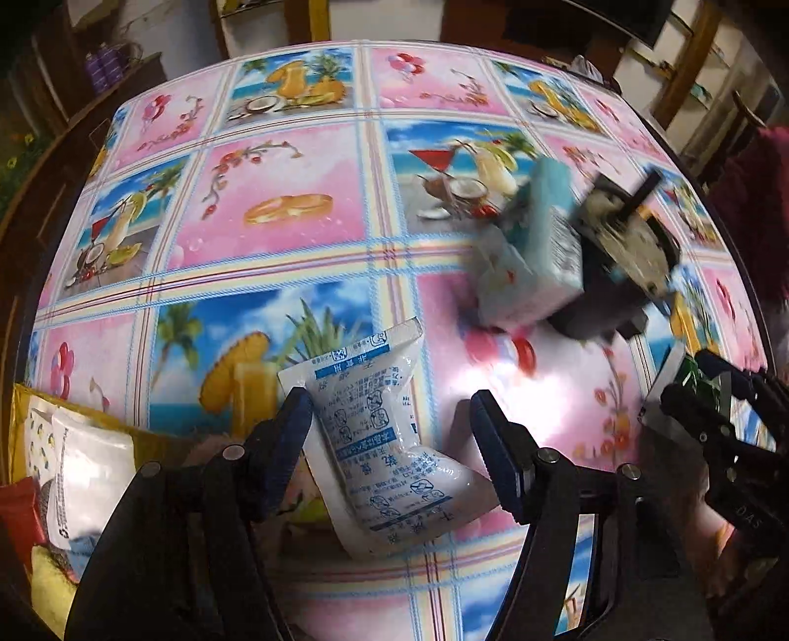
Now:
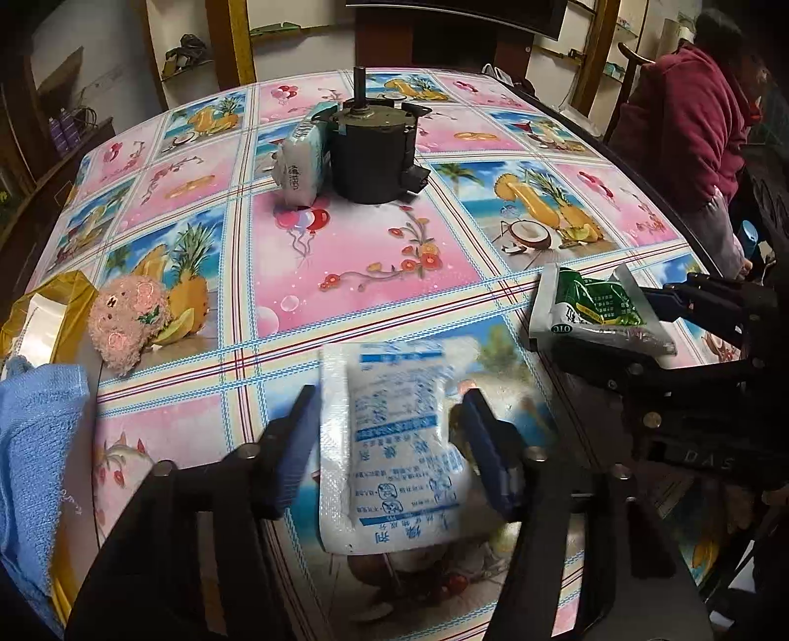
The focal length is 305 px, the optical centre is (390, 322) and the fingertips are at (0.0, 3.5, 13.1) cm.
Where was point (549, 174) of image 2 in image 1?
[701, 289]
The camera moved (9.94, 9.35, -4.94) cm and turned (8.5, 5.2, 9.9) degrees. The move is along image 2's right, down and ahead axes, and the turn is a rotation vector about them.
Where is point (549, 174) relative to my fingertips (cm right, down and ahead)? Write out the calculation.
Same point in image 1: (701, 289)
Lens distortion: large, but it has little effect on this depth
Without the rotation = (701, 289) rotated by (-8.5, -5.2, -9.9) degrees = (640, 289)
Disparity in y = 289 - 174 = 115 px
Pixels from centre = 289 - 322 = -33 px
Depth = (focal length * move down - pixels from centre * move ahead) / disparity = (305 * 9.35 - (-33) * (-4.94)) / 115 = (2851.75 - 163.02) / 115 = 2688.73 / 115 = 23.4 cm
Right of the camera ≈ 15.0 cm
Down from the camera ≈ -13.9 cm
From the fingertips = (right, down, depth) - fingertips = (15.0, -13.9, 23.4) - (0.0, 3.5, 13.1) = (15.0, -17.4, 10.3) cm
Between the fingers? no
